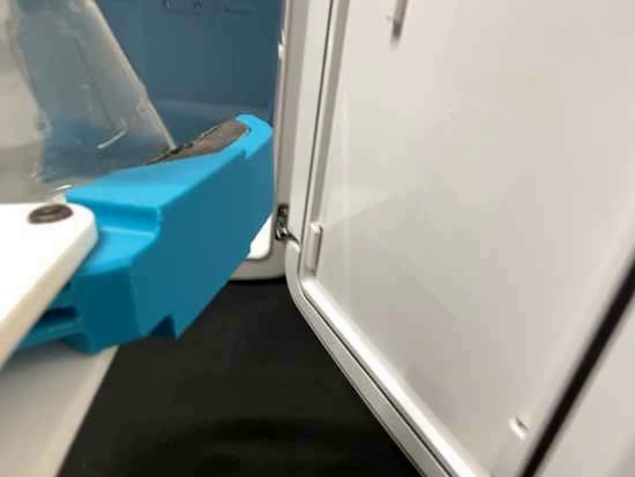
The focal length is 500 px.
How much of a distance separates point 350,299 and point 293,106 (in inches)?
5.49

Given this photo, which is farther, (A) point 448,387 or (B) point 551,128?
(A) point 448,387

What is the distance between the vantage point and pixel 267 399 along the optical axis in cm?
32.5

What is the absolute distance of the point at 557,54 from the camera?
179 millimetres

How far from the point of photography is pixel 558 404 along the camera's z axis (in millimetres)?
197

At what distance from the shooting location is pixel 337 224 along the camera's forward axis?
13.11 inches

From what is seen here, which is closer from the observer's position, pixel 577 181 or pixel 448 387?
pixel 577 181

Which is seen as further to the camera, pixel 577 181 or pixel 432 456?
pixel 432 456

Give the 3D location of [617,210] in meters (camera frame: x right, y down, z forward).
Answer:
(0.098, -0.009, 0.168)

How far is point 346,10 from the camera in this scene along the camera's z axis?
0.285 metres

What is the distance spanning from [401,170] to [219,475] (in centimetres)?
19.4

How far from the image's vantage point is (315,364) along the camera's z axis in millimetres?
354

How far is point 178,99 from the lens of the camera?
54.9cm

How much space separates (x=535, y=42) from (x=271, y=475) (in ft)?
0.811

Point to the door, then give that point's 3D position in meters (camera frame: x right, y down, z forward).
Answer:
[488, 216], at (0.073, -0.009, 0.216)

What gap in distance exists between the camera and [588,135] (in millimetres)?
173

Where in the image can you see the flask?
(36, 88)

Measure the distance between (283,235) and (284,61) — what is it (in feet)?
0.418

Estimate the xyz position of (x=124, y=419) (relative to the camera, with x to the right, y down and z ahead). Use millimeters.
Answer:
(-116, 109, 303)
